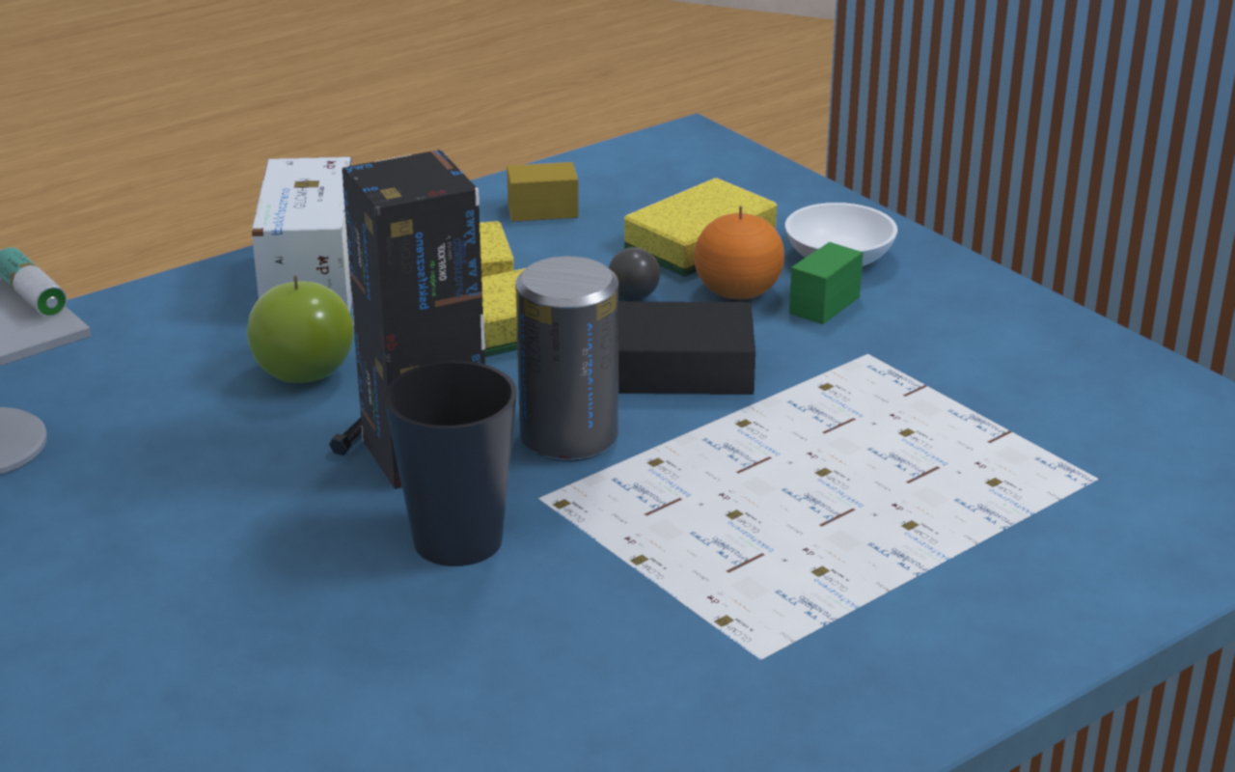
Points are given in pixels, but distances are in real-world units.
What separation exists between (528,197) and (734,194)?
16.8 cm

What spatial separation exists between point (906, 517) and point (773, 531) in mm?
86

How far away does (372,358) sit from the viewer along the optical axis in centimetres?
123.4

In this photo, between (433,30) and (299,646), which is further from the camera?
(433,30)

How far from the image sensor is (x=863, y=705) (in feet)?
3.52

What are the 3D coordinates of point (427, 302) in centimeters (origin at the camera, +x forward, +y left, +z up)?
(120.0, 11.7, 5.1)

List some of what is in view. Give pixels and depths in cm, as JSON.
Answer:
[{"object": "box", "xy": [302, 225], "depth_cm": 141.1}, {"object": "sponge", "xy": [687, 220], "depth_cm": 153.0}]

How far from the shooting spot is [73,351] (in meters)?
1.41

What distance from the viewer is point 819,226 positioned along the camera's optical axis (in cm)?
156.0

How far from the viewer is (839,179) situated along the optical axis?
1.93m

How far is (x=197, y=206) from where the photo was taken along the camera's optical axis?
3502mm

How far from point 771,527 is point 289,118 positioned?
9.202 feet

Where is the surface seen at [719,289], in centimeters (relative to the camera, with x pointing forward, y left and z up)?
(145.8, -7.6, 7.3)

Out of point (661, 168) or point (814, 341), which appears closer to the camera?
point (814, 341)

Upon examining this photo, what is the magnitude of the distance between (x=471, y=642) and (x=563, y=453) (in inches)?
7.61

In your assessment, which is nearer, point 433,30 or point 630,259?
point 630,259

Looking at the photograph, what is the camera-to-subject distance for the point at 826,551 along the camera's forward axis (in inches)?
47.14

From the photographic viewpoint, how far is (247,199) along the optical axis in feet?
11.58
